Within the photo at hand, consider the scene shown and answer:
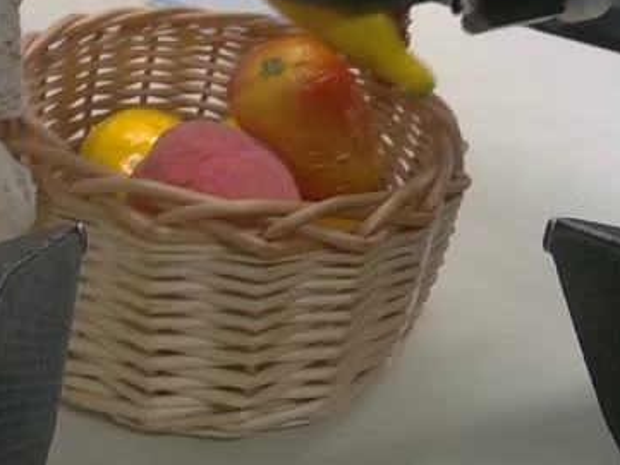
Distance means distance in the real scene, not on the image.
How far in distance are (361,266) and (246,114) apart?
0.229ft

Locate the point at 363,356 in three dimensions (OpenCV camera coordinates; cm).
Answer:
(1.9, 4.7, 26.8)

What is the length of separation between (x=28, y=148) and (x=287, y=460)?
0.149 metres

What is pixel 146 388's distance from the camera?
23.8cm

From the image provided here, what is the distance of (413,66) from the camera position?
0.291m

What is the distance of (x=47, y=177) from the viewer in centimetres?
20.9

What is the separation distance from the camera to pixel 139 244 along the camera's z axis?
21.0 cm

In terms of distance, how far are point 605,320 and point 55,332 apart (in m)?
0.071

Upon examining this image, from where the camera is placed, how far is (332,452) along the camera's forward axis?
0.268 metres

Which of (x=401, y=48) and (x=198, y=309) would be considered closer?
(x=198, y=309)

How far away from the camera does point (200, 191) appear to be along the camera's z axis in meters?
0.218

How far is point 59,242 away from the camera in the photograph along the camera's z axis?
0.089 m

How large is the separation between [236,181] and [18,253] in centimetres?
14.8

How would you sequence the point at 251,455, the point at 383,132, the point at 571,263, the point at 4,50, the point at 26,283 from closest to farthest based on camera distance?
the point at 26,283 < the point at 571,263 < the point at 4,50 < the point at 251,455 < the point at 383,132

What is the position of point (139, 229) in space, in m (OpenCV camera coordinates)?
(-0.053, -0.001, 0.207)

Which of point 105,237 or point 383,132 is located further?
point 383,132

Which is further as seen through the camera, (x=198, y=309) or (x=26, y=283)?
(x=198, y=309)

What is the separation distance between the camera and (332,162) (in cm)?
26.5

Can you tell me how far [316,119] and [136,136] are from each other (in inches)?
4.52

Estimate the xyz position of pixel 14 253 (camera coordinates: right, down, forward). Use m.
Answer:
(-0.036, 0.003, 0.079)

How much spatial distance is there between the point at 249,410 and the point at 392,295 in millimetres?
68

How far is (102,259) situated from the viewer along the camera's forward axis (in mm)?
216

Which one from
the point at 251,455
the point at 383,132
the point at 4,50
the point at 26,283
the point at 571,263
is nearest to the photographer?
the point at 26,283
